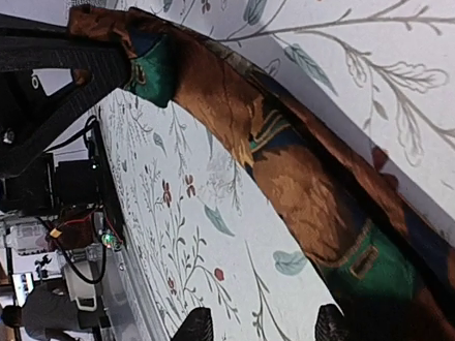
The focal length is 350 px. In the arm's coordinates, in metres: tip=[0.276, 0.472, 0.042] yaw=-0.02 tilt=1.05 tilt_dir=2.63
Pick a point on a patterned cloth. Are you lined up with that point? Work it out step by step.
Patterned cloth: at (435, 326)
Spot straight below the gripper: (332, 292)
Offset right in the picture ≈ 0.043 m
Offset up in the picture ≈ 0.006 m (as if seen from straight overhead; perspective puts the point's pixel below the landing spot)
Picture right, in the arm's axes = (cos(yaw), sin(yaw)) = (cos(-0.02), sin(-0.02)) = (1.000, -0.020)
Picture up, in the arm's axes = (-sin(yaw), cos(yaw)) = (0.020, 1.000)
Move = offset right * picture right + offset up * picture up = 0.043 * (1.000, -0.020) + 0.006 * (0.020, 1.000) = (0.043, 0.005) m
Goal = tip + move = (0.276, 0.472) + (0.043, 0.005) = (0.319, 0.477) m
Length of the move = sqrt(0.043^2 + 0.005^2) = 0.043 m
Lined up (within 0.02 m)? 0.043 >= 0.02, so no
